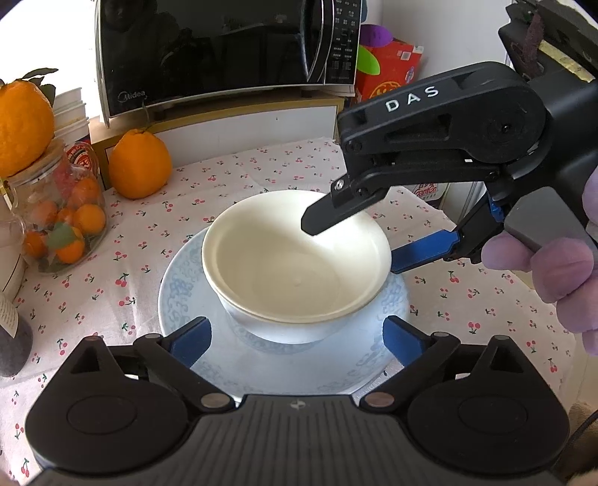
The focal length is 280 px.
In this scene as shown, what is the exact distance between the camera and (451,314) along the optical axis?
8.51 inches

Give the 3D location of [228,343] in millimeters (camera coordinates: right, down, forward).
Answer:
(-45, 59, 173)

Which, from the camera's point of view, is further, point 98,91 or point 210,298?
point 98,91

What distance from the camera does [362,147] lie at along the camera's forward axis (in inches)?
3.54

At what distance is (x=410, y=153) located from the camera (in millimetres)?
97

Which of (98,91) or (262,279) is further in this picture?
(98,91)

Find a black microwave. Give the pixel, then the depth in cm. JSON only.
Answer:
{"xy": [224, 49], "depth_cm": 30.2}

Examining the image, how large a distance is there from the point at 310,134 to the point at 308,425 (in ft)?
1.765

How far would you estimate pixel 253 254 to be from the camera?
18.1cm

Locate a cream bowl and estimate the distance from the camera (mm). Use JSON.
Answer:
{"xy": [295, 262], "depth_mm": 193}

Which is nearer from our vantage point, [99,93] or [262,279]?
[262,279]

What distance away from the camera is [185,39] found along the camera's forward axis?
26.3 centimetres

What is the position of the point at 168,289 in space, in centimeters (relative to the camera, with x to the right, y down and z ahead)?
(-8.5, 2.4, 17.1)

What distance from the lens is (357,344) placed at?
170 mm

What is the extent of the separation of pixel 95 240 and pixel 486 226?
1.141 feet

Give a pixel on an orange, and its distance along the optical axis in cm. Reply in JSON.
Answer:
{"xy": [139, 165], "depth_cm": 29.0}

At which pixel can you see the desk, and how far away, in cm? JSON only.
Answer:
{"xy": [262, 168], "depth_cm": 39.8}

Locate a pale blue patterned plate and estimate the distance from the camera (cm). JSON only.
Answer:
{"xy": [179, 299], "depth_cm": 17.6}

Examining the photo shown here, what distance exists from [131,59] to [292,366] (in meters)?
0.385

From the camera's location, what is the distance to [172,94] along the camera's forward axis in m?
0.303

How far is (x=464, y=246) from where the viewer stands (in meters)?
0.139

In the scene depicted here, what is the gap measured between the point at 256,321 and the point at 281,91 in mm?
506
